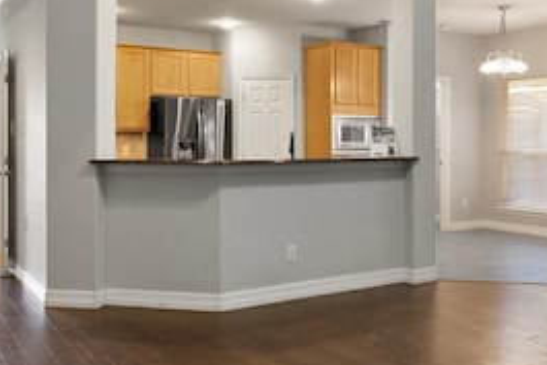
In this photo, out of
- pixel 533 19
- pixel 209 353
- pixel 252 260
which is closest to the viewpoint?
pixel 209 353

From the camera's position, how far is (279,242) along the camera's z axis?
16.2 feet

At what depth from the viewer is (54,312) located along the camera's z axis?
472 centimetres

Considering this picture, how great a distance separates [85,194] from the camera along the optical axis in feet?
15.7

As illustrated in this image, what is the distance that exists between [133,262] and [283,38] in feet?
14.0

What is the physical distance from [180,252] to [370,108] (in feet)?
13.3

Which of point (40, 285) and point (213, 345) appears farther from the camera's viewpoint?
point (40, 285)

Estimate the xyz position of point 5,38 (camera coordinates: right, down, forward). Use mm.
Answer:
(-2478, -1361, 6487)

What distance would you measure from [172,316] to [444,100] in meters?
5.58

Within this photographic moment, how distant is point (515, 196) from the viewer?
8752mm

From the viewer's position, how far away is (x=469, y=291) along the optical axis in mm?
5060

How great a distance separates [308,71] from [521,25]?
9.05 feet

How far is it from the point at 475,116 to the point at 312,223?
484cm

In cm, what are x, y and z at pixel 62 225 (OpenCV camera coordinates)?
(-144, 29, 483)

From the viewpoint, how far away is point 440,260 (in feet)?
21.2

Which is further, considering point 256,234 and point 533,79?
point 533,79

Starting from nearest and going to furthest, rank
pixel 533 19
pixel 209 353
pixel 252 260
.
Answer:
1. pixel 209 353
2. pixel 252 260
3. pixel 533 19

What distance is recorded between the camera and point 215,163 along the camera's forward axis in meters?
4.58

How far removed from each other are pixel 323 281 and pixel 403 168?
3.75ft

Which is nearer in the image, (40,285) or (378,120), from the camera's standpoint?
(40,285)

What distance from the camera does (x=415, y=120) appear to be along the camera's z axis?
5353 millimetres

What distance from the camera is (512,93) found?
8.73 metres

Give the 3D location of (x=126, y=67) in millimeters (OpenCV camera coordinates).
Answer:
(-1523, -1234, 7226)
